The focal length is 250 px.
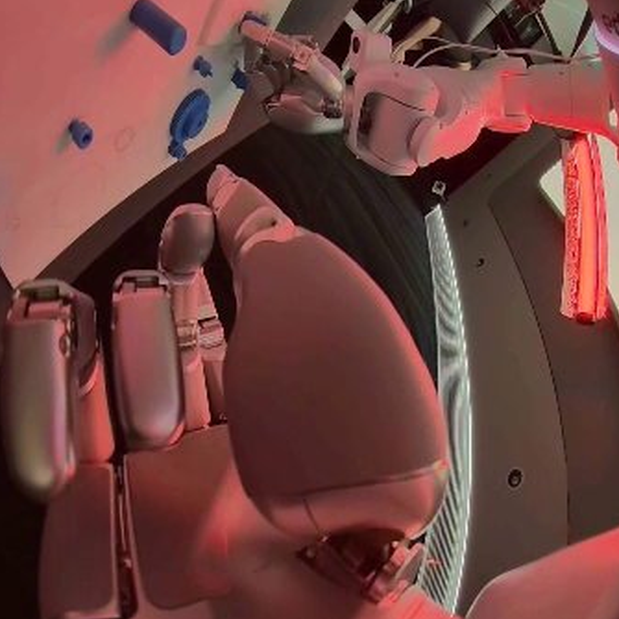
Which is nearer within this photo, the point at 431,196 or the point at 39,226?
the point at 39,226

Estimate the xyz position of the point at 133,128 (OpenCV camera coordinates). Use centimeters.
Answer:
(-15.6, -13.4, 16.4)

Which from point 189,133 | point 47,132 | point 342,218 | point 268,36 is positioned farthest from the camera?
point 342,218

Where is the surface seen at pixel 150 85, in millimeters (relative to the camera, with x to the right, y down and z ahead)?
(-126, -152, 144)

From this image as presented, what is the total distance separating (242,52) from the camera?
24.3cm

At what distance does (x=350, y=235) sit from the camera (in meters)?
1.330

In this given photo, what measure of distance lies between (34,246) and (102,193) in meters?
0.086

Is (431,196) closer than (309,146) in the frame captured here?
No

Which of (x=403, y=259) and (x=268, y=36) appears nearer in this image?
(x=268, y=36)

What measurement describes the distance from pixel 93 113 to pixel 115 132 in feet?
0.147

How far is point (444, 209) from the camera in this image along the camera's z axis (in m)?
2.662

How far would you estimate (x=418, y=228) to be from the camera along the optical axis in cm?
243.2

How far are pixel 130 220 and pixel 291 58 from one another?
11.10 inches

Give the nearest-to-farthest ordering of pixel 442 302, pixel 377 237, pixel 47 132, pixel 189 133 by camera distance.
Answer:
pixel 47 132 → pixel 189 133 → pixel 377 237 → pixel 442 302

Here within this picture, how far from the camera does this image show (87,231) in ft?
0.659

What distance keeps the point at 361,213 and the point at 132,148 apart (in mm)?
1483

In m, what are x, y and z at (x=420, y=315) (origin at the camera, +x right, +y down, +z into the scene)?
(0.796, 0.043, 1.736)

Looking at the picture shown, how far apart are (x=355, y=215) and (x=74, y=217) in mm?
1454

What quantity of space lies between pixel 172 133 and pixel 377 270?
4.369 feet

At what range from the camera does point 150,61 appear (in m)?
0.122

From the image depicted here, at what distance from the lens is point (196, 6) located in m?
0.125

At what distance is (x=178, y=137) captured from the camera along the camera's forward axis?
0.235 m

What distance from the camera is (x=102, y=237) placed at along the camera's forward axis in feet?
0.785
